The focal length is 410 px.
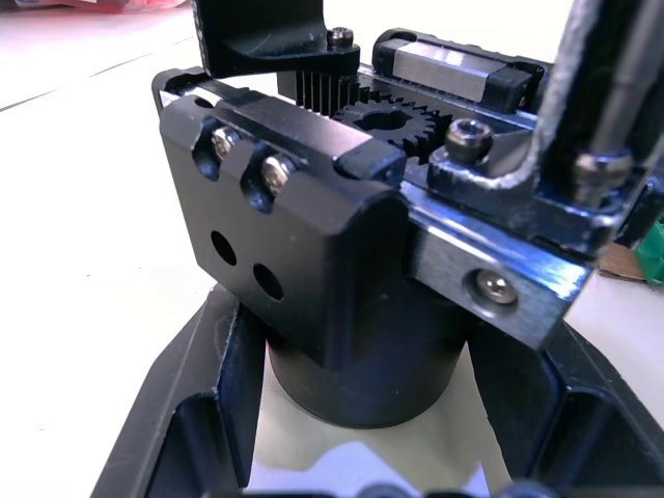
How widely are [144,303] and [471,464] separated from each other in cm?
8.9

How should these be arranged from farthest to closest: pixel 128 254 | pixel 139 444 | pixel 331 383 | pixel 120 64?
pixel 120 64
pixel 128 254
pixel 331 383
pixel 139 444

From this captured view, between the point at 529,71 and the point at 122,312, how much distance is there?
0.11m

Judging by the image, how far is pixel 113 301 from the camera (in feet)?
0.37

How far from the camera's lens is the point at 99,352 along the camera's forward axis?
10.0cm

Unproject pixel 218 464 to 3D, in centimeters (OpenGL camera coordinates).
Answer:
(-1.7, -3.3, -6.3)

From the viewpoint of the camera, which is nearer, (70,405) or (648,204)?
(648,204)

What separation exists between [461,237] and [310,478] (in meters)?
0.06

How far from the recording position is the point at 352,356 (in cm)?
6.0

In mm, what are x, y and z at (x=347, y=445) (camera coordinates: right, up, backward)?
(3, -42, -88)

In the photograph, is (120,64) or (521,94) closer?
(521,94)

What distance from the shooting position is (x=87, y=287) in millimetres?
115

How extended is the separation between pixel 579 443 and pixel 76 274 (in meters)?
0.13

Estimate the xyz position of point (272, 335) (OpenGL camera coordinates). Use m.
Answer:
(-0.011, -0.017, -0.079)

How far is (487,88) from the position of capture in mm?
66

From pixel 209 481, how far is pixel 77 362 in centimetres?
5.6

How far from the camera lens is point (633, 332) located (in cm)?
10.7

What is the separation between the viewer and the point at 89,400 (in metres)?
0.09

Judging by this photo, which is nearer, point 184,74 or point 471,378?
point 184,74

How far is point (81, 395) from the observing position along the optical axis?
0.09 m

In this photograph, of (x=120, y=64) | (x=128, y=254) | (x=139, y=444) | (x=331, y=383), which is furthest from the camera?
(x=120, y=64)

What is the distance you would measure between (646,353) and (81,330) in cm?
14.5

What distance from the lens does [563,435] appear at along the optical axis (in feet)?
0.20
